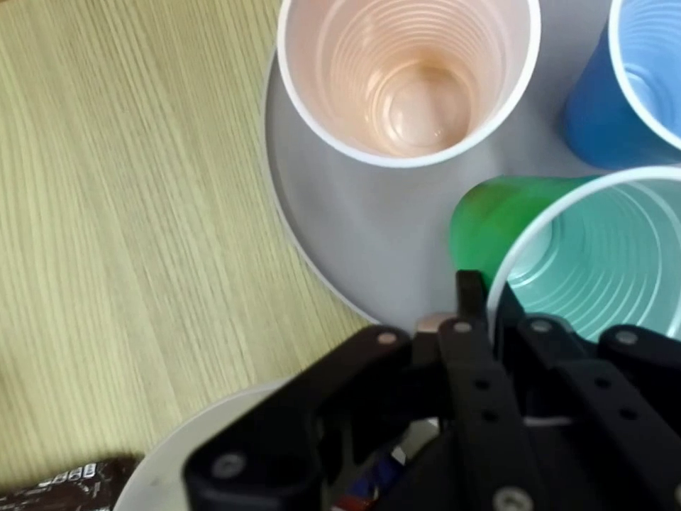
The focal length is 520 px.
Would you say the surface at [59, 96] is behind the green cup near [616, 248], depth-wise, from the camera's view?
yes
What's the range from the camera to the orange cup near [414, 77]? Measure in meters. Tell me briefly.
The depth of the orange cup near [414, 77] is 0.300 m.
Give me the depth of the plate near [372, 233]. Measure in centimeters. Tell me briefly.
The plate near [372, 233] lies at roughly 30.6 cm from the camera.
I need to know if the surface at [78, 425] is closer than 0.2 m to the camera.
no
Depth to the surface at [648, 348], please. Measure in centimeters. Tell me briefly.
In camera coordinates, the surface at [648, 348] has a depth of 11.1 cm.
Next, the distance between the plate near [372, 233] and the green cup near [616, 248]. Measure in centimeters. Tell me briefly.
The Euclidean distance from the plate near [372, 233] to the green cup near [616, 248] measures 14.0 cm.
